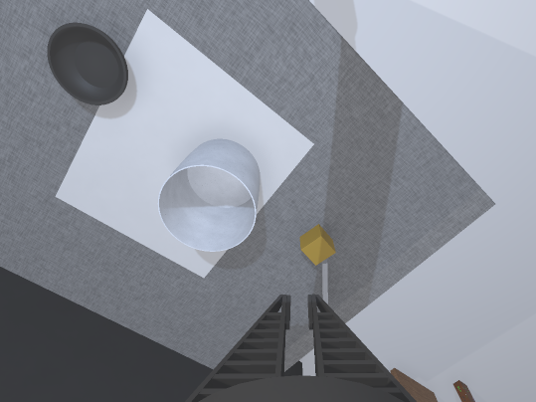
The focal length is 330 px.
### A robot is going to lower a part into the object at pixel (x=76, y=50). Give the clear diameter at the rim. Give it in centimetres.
9.4

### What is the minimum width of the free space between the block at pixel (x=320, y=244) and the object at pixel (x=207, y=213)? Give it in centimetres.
11.8

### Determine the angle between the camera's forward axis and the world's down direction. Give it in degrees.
25

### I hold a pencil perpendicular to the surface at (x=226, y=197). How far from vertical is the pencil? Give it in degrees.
0

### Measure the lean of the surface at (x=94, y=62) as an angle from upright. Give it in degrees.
90

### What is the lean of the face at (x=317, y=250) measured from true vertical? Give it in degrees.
90

